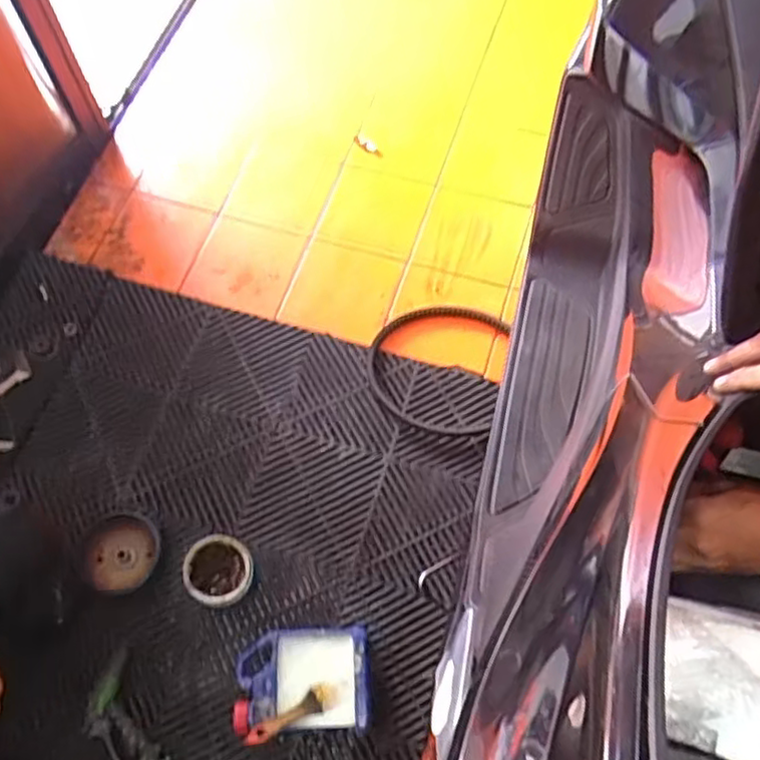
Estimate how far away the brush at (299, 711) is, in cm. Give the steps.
Edges: (243, 743), (336, 688)
Physical size parallel to the image plane ≈ 15.0 cm
Size in pixels = √((336 - 243)² + (743 - 688)²) = 108 px
Focal length ≈ 680 px
Depth = focal length × physical size / size in pixels = 680 × 15.0 / 108 = 94.4 cm
